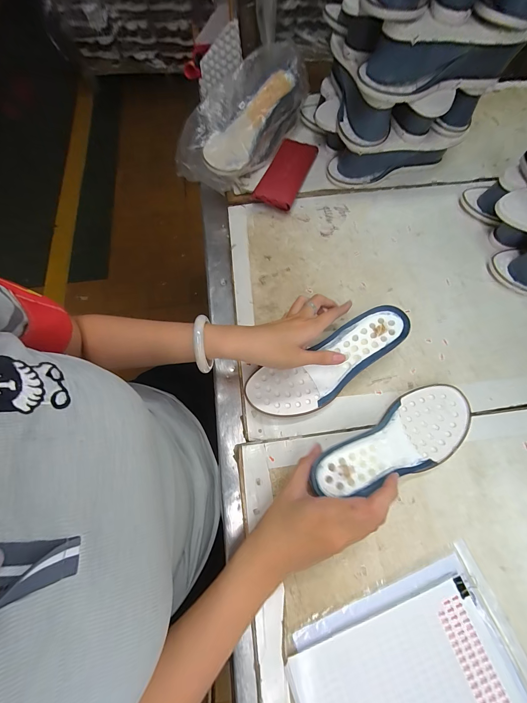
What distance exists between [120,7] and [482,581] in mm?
2723

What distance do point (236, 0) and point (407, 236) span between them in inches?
18.85

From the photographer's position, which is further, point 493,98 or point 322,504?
point 493,98

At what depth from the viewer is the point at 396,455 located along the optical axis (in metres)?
0.355

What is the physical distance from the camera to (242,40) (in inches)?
19.23

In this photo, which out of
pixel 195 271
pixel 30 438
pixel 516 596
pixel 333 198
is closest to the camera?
pixel 30 438

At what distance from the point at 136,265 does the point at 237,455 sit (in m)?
1.440

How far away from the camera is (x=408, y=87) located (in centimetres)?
41.2

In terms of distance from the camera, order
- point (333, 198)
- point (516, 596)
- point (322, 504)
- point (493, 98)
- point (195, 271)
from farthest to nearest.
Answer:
1. point (195, 271)
2. point (493, 98)
3. point (333, 198)
4. point (516, 596)
5. point (322, 504)

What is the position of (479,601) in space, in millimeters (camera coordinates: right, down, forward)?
(241, 280, 319)

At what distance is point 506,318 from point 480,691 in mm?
455

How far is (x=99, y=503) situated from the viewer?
0.181 m

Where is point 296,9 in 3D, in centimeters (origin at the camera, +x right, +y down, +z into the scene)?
(18.2, -187.1, 155.6)

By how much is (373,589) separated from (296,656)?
0.345ft

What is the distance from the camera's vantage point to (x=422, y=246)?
496 mm

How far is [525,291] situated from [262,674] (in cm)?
62.0

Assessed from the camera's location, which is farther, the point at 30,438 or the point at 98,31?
the point at 98,31

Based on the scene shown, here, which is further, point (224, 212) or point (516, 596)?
point (224, 212)

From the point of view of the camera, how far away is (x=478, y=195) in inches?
20.63

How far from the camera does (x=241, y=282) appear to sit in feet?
1.578

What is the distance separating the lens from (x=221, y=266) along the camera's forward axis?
51.3 centimetres

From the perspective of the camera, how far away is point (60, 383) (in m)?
0.200

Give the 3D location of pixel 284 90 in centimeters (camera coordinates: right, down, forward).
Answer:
(3.7, -44.8, 48.8)
